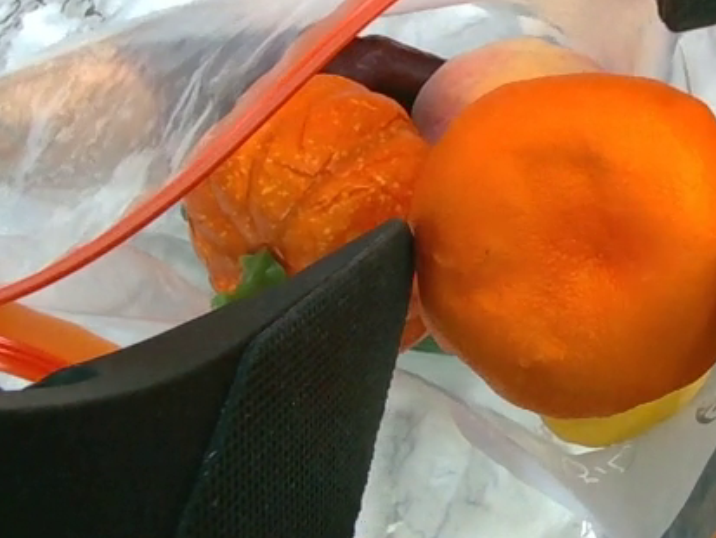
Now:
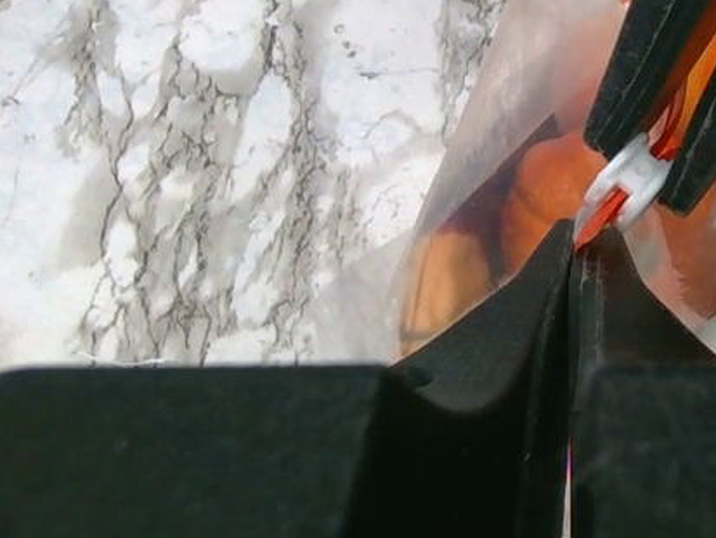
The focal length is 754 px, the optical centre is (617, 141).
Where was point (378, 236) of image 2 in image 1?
hidden
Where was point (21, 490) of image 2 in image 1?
on the gripper
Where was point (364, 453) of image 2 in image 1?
on the gripper
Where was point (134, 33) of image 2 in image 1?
out of view
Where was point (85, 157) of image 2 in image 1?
out of view
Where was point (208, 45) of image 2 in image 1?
out of view
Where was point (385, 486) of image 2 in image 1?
on the gripper
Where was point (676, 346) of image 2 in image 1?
on the gripper
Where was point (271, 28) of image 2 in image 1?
out of view
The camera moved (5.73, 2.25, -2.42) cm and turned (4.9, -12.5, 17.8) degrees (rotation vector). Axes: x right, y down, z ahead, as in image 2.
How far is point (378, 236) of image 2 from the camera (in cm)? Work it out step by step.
Same point in image 1: hidden, so can't triangulate
Depth ≈ 38.3 cm
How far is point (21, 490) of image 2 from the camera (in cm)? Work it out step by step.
Same point in image 1: it moves with the camera, so can't triangulate
Depth ≈ 3.0 cm
